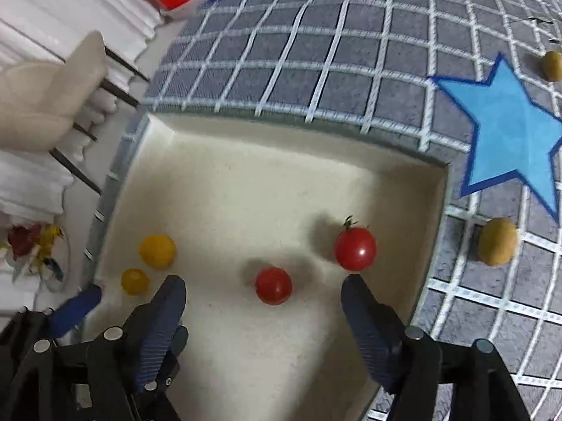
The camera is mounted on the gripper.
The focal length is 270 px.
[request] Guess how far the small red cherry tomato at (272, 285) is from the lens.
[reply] The depth is 5.5 inches.
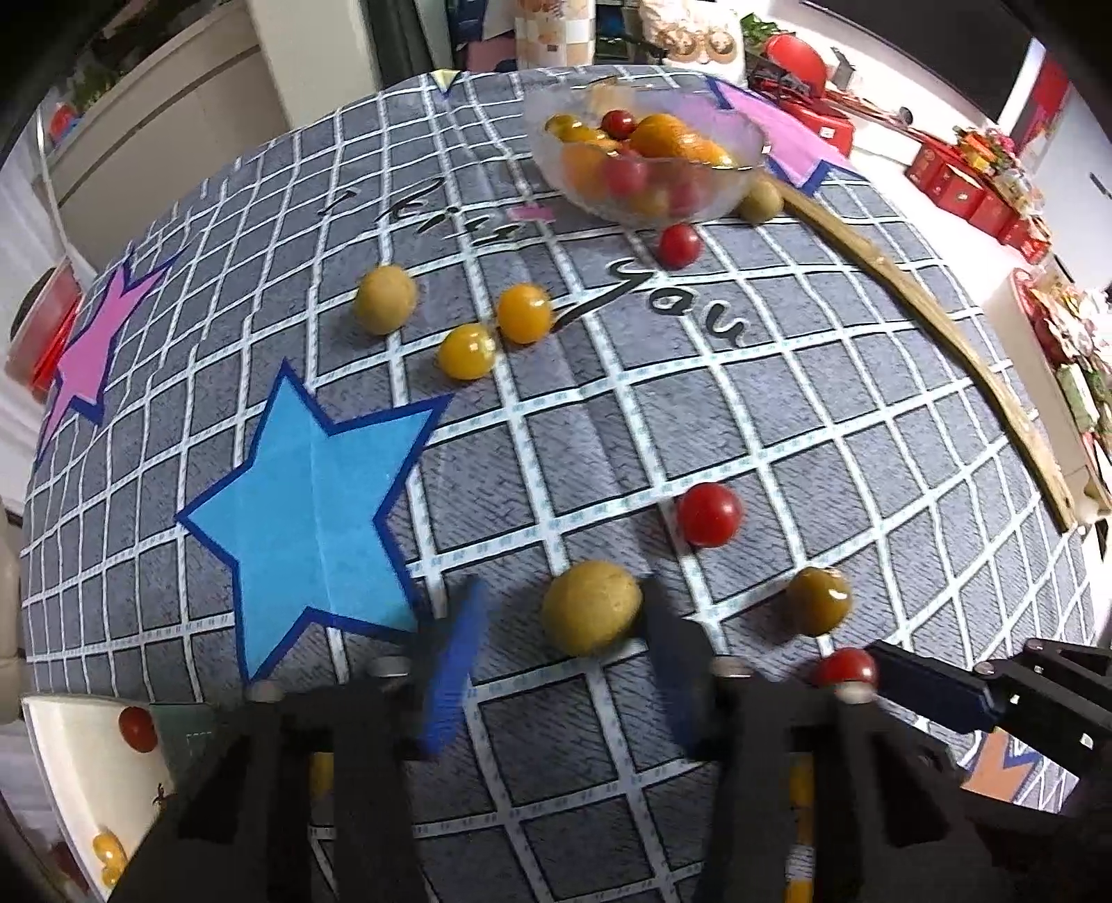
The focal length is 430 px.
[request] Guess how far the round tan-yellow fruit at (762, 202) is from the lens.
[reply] The depth is 6.9 inches.
